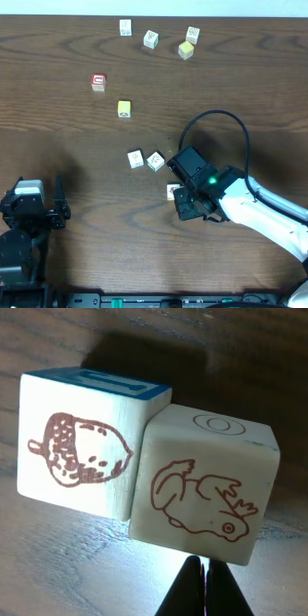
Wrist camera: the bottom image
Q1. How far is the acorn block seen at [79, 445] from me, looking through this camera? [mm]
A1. 77 millimetres

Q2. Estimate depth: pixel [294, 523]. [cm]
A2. 10 centimetres

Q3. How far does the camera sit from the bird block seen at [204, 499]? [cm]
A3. 8 centimetres

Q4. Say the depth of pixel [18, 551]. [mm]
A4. 132 millimetres

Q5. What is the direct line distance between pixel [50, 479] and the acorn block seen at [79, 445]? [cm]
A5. 1 centimetre

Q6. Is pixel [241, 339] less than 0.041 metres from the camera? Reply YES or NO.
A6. NO

